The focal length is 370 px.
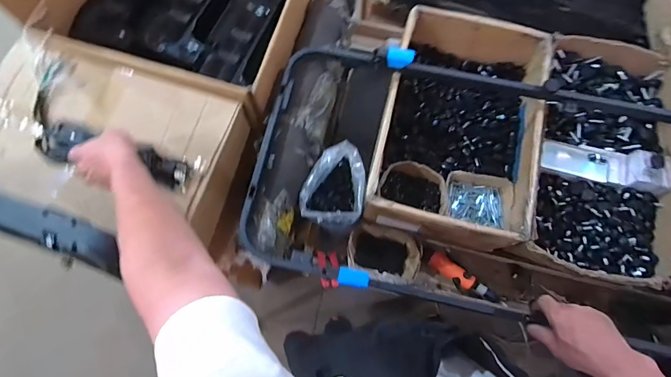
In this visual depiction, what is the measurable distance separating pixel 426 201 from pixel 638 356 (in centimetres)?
48.9

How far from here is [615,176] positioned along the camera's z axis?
2.892 ft

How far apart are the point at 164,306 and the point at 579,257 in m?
0.846

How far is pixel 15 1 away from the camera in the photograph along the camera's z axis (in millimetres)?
773

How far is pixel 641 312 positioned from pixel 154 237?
115.0 cm

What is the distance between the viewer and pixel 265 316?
132.5 cm

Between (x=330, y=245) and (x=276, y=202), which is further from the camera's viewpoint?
(x=330, y=245)

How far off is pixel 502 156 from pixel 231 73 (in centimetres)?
68.9

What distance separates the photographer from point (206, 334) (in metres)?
0.332

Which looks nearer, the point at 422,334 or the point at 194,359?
the point at 194,359

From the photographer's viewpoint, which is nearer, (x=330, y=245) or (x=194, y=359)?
(x=194, y=359)

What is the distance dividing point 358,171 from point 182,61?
1.589ft

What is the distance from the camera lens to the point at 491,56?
3.241 ft

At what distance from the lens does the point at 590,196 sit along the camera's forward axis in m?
0.875

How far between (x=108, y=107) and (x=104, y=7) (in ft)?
0.971

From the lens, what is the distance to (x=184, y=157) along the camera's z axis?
770 millimetres

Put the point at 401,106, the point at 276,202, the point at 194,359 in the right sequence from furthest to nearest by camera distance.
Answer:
the point at 401,106, the point at 276,202, the point at 194,359

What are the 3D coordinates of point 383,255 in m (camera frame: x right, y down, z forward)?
(0.127, 0.178, 0.983)

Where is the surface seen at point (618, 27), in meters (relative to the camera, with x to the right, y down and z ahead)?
(0.974, -0.555, 1.283)

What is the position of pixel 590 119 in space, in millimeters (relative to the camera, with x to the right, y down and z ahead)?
(637, -172, 928)

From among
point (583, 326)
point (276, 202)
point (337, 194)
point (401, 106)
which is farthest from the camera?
point (401, 106)

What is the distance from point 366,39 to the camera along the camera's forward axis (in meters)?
1.148

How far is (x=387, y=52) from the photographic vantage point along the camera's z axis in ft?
2.576
